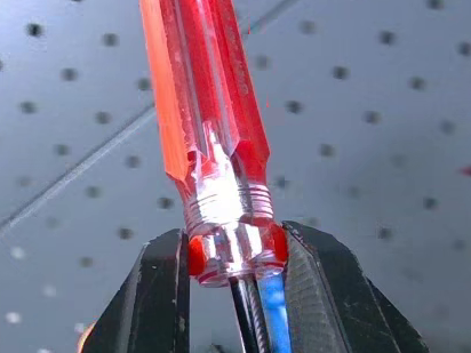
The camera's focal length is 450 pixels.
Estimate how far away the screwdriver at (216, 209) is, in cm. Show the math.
True size ≈ 2.0 cm
Endpoints: (184, 217), (270, 197)
Size in the image = √((270 − 184)² + (217 − 197)²) = 88 px
Depth = focal length × true size / size in the image = 450 × 2.0 / 88 = 10.2 cm
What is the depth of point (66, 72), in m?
0.23
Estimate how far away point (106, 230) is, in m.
0.24
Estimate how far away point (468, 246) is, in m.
0.24
